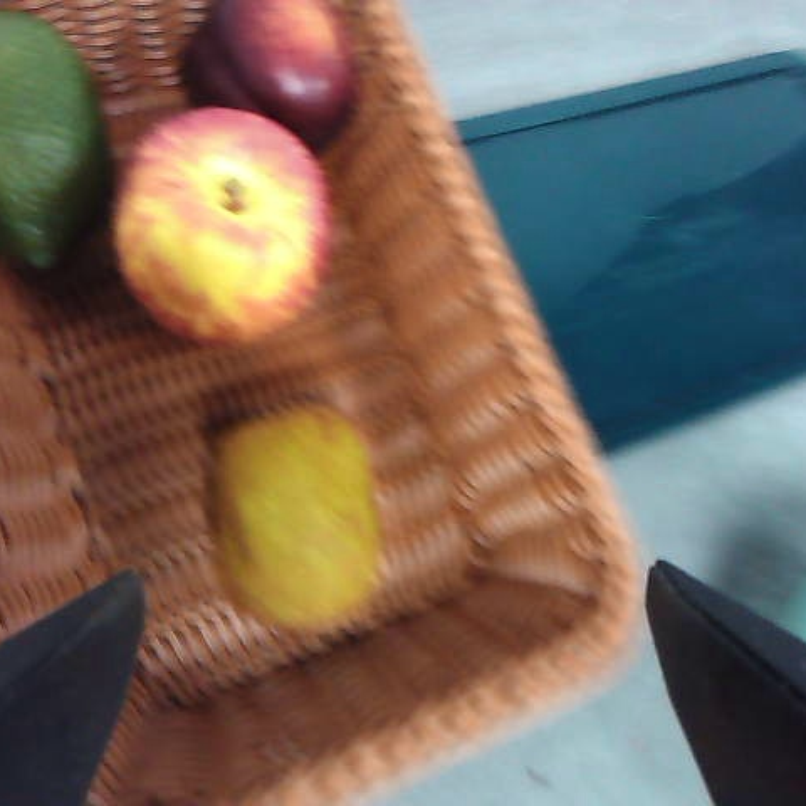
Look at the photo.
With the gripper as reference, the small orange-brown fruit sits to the left.
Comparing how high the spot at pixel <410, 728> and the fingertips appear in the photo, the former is lower.
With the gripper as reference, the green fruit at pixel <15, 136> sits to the left.
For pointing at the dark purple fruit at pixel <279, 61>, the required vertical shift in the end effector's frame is up.
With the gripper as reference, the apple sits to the left.
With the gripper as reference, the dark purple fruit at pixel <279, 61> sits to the left.
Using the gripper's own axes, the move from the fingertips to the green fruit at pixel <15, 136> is 12.0 cm left, 6.5 cm up and 14.8 cm forward.
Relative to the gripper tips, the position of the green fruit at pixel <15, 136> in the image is higher.
